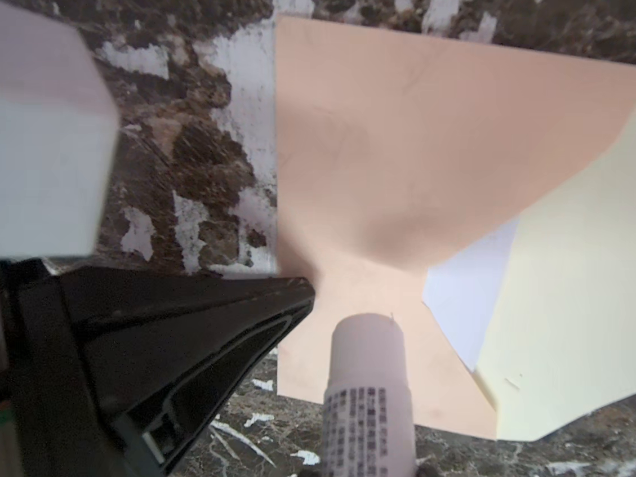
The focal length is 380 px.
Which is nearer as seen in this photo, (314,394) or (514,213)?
(514,213)

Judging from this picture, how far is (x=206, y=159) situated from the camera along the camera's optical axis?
0.15m

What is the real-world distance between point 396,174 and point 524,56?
0.05 meters

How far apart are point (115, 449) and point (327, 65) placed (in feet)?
0.38

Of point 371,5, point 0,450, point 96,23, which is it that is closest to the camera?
point 0,450

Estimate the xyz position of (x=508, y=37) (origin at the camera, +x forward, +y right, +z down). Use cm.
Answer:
(10.7, 5.8, -5.6)

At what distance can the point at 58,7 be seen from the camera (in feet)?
0.45

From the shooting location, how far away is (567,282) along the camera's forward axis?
0.13 meters

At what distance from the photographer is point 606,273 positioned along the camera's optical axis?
12.8 cm

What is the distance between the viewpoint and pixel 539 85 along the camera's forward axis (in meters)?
0.11

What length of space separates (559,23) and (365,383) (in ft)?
0.36

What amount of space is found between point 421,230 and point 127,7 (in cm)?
12.1

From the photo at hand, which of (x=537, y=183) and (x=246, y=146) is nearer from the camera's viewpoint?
(x=537, y=183)

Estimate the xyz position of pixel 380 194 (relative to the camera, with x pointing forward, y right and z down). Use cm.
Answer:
(13.6, 2.3, -1.5)

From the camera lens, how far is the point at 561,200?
0.394ft

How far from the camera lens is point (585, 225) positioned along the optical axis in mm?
122

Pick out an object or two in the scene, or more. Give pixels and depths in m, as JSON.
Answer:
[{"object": "glue stick", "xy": [367, 379], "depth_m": 0.099}]

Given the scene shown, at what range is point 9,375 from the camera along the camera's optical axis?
0.10 metres
